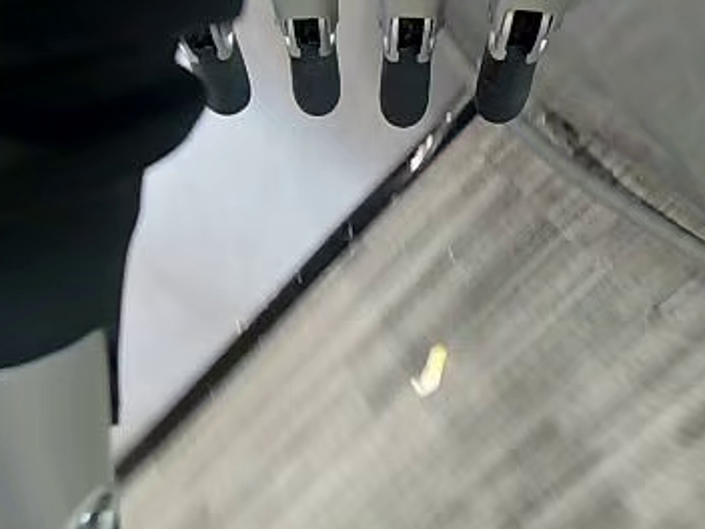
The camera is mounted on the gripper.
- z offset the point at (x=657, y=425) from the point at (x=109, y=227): 54.0 cm.
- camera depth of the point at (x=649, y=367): 63.1 cm.
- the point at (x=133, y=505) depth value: 106.3 cm.
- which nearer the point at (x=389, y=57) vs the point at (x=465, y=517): The point at (x=389, y=57).
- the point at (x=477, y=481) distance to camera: 70.4 cm.
